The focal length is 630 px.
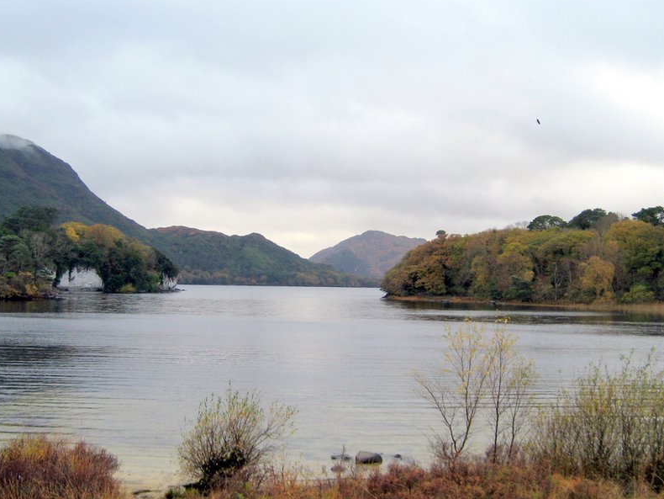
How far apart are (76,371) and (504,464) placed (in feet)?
75.0

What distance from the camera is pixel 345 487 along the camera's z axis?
967cm

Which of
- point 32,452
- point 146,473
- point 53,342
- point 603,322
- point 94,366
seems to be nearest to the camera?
point 32,452

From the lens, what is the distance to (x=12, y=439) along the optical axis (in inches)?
588

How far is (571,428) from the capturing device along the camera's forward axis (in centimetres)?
1149

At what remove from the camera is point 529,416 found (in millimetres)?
15887

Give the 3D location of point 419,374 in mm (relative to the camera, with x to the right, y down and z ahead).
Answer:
(4213, 5994, 30469)

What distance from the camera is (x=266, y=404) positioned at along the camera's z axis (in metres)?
22.0

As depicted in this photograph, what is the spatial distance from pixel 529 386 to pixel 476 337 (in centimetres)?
1475

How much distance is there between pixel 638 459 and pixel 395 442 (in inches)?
279

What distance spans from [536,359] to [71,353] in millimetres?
26127

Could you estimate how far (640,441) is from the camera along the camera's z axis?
433 inches

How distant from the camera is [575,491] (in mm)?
9289

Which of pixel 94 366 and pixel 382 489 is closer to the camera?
pixel 382 489

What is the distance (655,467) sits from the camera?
10.8 metres

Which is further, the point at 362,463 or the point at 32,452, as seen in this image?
the point at 362,463

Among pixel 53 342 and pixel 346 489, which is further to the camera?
pixel 53 342

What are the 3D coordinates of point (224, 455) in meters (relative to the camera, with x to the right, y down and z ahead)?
(-1.92, 3.69, 11.23)

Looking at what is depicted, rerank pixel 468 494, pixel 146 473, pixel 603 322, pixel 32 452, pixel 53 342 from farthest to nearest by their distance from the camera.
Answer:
pixel 603 322
pixel 53 342
pixel 146 473
pixel 32 452
pixel 468 494

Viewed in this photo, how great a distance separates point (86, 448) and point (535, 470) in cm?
836

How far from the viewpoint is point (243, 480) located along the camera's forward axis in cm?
1034

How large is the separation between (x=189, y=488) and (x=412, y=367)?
23.1 m

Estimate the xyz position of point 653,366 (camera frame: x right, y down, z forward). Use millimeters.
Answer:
(16567, 6036, 33025)
